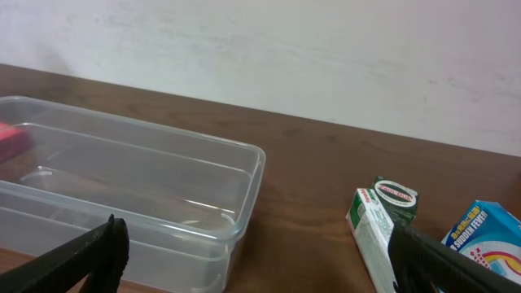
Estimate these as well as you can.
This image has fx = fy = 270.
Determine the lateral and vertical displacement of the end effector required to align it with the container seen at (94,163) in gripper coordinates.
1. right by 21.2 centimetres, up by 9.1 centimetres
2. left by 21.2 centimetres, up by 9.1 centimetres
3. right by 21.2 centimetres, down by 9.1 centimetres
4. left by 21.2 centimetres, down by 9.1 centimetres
4. left by 21.2 centimetres, down by 9.1 centimetres

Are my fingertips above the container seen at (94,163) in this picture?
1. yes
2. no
2. no

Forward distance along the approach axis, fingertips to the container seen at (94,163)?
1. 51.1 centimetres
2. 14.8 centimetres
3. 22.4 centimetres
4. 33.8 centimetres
3. 22.4 centimetres

